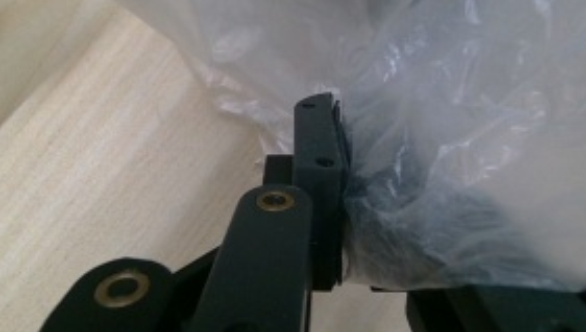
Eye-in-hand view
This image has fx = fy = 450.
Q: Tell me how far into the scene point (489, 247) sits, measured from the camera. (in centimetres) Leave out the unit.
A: 6.6
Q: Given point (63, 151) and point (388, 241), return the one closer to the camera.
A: point (388, 241)
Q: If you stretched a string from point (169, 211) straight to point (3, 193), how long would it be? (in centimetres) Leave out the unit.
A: 4.7
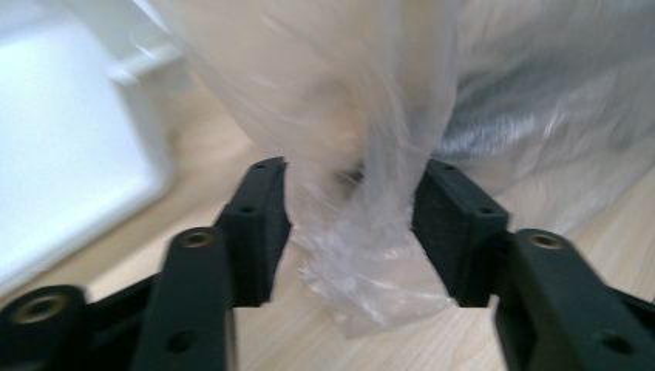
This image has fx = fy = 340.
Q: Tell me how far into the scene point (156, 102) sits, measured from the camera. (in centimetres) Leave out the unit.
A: 15.5
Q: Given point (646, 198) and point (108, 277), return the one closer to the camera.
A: point (108, 277)
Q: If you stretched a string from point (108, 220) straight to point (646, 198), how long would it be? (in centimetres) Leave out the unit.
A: 36.4
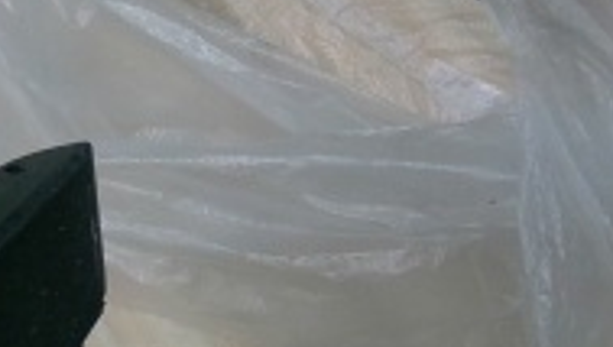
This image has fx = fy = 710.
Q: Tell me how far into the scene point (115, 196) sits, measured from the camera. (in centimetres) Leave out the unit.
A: 17.9
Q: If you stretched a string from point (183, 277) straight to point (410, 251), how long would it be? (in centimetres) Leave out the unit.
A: 5.6
